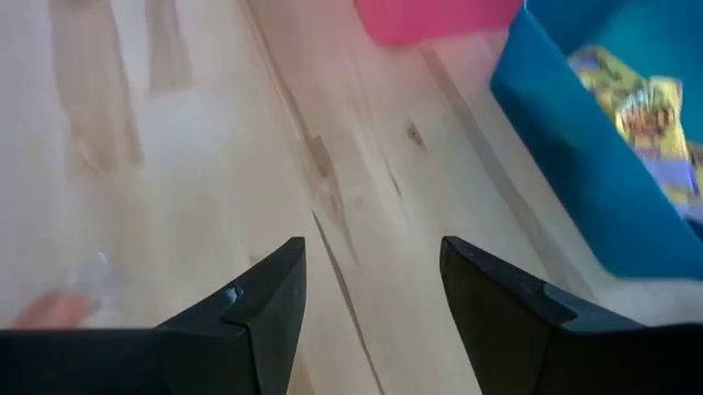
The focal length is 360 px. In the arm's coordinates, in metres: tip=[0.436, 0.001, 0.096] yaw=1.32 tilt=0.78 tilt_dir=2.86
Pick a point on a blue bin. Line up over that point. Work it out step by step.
Blue bin: pixel (645, 245)
Spot straight below the gripper: (363, 302)
Error right in the picture ≈ 0.145 m
Error up in the picture ≈ 0.025 m
Picture right, in the arm's axes = (cos(yaw), sin(yaw)) = (cos(1.32), sin(1.32)) = (0.248, 0.969)
Picture up, in the arm's axes = (-sin(yaw), cos(yaw)) = (-0.969, 0.248)
Move = error right × picture right + error up × picture up = 0.145 × (0.248, 0.969) + 0.025 × (-0.969, 0.248) = (0.012, 0.147) m
Goal = tip + move = (0.436, 0.001) + (0.012, 0.147) = (0.448, 0.148) m
Length of the move = √(0.012² + 0.147²) = 0.147 m
Lined up to begin with (within 0.02 m)? 0.147 ≥ 0.02, so no
